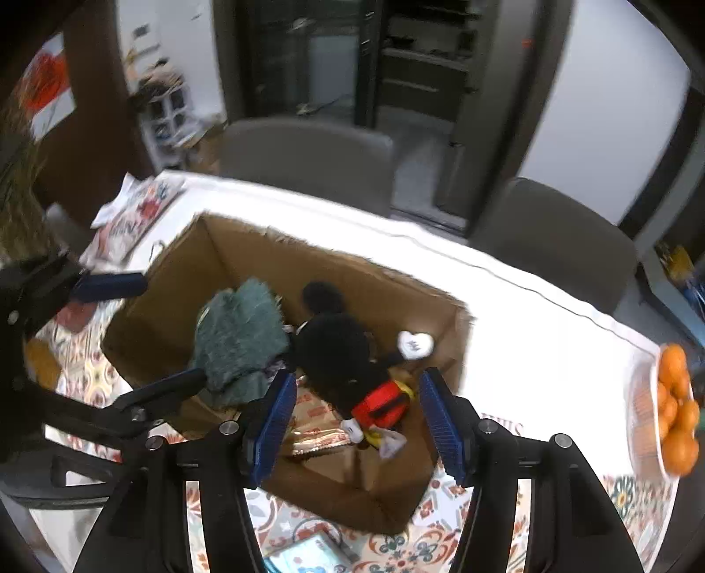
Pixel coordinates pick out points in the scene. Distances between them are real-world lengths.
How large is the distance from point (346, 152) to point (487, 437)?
1.428ft

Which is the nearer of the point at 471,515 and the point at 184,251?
the point at 471,515

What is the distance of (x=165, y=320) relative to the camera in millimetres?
196

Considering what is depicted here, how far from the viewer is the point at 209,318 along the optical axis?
0.201 metres

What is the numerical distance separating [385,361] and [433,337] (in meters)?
0.041

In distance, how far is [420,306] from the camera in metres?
0.182

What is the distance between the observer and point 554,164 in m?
0.790

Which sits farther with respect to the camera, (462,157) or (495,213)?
(462,157)

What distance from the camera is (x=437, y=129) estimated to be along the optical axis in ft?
7.572

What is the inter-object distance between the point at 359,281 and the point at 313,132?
0.354 m

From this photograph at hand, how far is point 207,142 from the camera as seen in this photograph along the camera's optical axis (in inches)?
46.26

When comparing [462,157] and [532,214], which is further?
[462,157]

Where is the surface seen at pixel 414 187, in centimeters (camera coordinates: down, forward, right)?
(-76.9, 166.5, 38.7)

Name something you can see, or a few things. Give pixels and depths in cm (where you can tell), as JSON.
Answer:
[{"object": "patterned floral cloth", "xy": [419, 542]}, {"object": "shaggy teal soft toy", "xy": [240, 340], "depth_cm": 19.2}, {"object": "open cardboard box", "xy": [185, 273], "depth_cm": 20.7}, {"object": "floral pouch", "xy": [132, 216], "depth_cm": 35.1}, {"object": "white table", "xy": [529, 335], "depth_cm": 32.2}]

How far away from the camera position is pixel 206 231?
0.212 m

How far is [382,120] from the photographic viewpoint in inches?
91.62

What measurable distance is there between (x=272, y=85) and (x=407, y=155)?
1.216 meters

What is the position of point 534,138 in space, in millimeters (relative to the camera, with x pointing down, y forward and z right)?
(-654, 752, 702)
